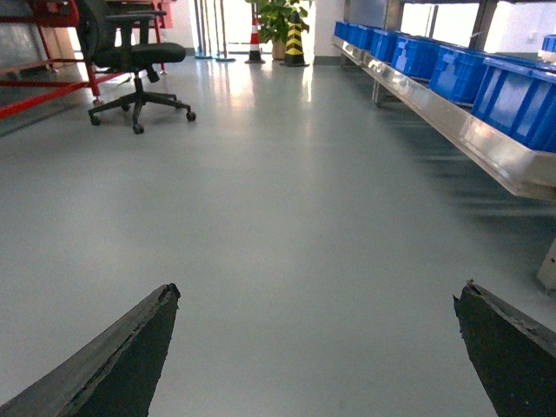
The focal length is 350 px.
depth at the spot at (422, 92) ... 1.4 meters
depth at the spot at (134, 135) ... 2.0 meters
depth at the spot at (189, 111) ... 2.2 meters
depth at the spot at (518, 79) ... 0.9 meters
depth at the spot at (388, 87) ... 1.8 meters
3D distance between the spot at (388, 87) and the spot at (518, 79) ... 1.0 meters
